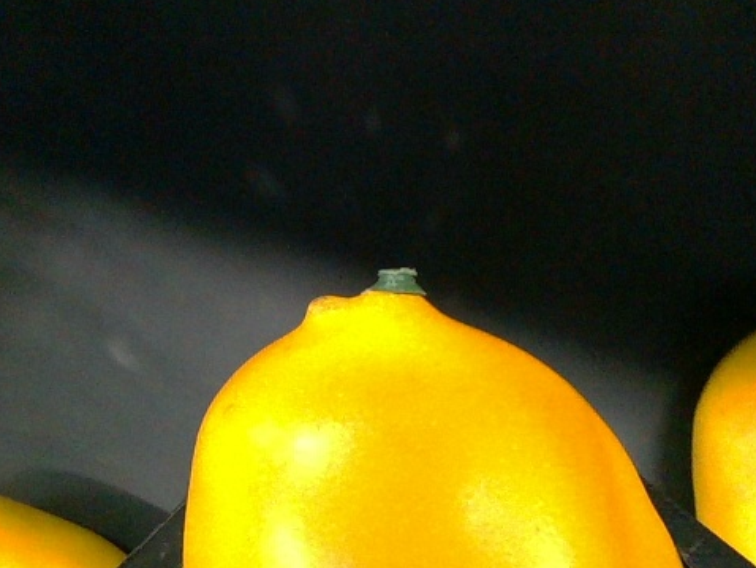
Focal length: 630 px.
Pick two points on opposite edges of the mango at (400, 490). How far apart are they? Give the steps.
Real span ≈ 5.5 cm
Edge pixels: (189, 490), (644, 490)
Span in pixels = 644 − 189 = 455 px
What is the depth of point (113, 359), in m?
0.270
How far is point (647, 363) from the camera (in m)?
0.246
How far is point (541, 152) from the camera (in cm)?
27.5
